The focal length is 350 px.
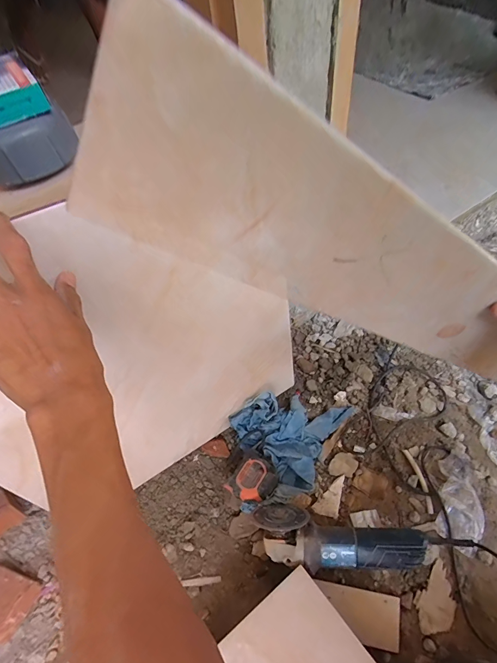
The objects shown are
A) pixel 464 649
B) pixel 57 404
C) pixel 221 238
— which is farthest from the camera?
pixel 464 649

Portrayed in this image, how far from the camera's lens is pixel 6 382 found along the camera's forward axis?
0.288 meters

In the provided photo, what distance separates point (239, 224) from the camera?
221mm

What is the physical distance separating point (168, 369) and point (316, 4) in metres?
0.516

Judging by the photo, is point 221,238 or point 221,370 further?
point 221,370

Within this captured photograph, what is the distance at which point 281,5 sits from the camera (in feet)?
1.509

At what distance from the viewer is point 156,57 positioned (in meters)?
0.159

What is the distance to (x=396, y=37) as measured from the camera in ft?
7.022

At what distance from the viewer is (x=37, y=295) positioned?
1.018 feet

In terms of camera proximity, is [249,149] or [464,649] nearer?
[249,149]

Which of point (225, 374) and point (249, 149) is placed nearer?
point (249, 149)

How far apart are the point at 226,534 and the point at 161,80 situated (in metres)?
0.660

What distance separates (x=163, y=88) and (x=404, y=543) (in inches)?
24.97

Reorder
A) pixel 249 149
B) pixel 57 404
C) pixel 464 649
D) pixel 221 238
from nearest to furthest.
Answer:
pixel 249 149
pixel 221 238
pixel 57 404
pixel 464 649

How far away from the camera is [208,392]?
64.7 cm

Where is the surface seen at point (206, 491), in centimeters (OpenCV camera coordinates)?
(-8.2, 31.3, 65.8)

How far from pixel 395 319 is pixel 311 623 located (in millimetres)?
460

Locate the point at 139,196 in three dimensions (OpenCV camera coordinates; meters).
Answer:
(-0.057, -0.070, 0.203)

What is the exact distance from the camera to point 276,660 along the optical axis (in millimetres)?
436

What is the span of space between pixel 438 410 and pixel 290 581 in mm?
472

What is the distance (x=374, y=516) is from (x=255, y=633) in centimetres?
28.4

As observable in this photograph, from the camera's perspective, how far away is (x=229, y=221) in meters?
0.219

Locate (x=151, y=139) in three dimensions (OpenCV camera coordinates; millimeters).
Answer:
(-45, -89, 183)
